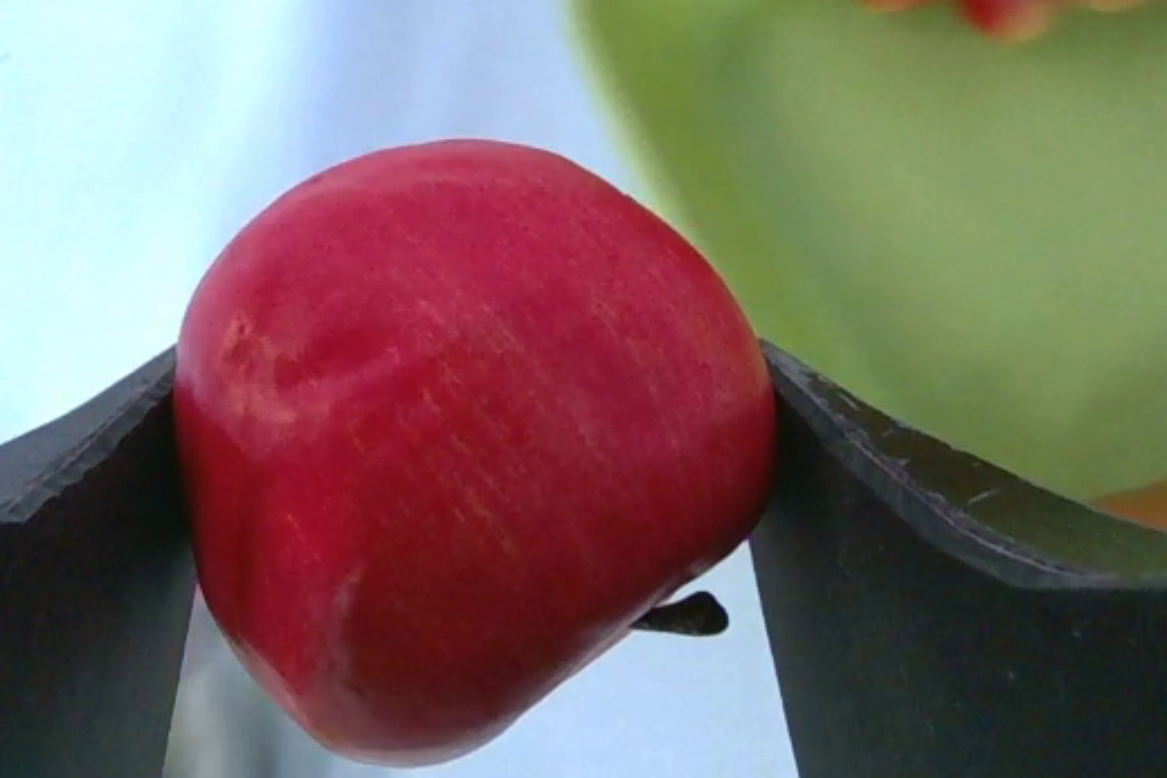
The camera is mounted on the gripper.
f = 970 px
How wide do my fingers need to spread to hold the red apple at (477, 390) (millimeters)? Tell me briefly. The width of the red apple at (477, 390) is 66 millimeters.
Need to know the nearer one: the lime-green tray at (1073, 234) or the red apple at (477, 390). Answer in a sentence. In this photo, of the lime-green tray at (1073, 234) and the red apple at (477, 390), the one closer to the camera is the red apple.
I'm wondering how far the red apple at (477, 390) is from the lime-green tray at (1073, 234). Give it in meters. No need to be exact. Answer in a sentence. The lime-green tray at (1073, 234) and the red apple at (477, 390) are 0.31 meters apart.
